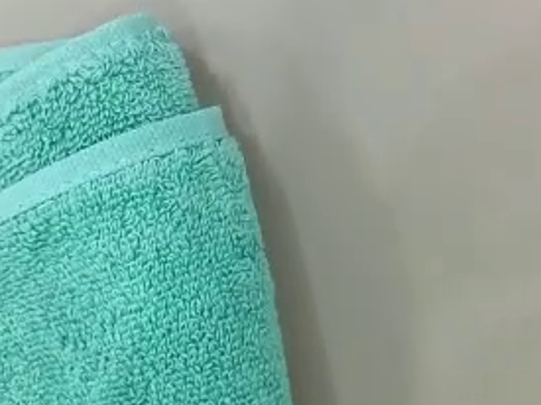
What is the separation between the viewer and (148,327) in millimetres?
141

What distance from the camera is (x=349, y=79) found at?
0.538ft

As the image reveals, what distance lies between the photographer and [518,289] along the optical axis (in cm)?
15.6

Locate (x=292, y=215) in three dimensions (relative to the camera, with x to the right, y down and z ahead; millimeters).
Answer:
(5, 3, 168)

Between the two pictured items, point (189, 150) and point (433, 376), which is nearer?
point (189, 150)

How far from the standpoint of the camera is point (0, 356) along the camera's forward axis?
153 millimetres

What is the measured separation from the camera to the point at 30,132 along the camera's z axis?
15.0 cm

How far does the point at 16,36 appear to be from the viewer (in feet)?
0.603

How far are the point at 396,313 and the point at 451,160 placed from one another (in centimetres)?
3.8

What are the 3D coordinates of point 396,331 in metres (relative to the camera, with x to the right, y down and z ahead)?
(0.030, 0.030, 0.164)

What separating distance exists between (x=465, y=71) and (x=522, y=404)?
3.08 inches

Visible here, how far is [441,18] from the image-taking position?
0.158 m

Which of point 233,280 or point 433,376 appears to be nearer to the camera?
point 233,280

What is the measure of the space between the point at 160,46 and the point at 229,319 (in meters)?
0.060

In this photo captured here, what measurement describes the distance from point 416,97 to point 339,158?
0.075 ft

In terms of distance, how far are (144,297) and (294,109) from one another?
0.058 metres

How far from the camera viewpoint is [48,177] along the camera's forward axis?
148 mm

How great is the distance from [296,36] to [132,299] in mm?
72

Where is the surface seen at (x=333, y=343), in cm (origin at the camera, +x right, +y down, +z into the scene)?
(1.5, 3.3, 16.7)

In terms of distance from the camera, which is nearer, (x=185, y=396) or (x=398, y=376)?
(x=185, y=396)

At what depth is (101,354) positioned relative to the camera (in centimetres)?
14.5
